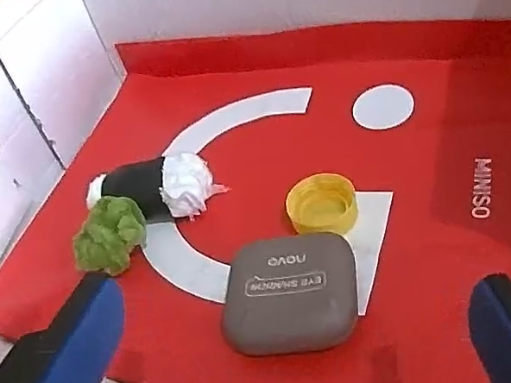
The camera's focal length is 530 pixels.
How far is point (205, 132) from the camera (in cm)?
29.5
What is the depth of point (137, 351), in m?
0.20
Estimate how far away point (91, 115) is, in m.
0.33
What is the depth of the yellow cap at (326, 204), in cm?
23.5
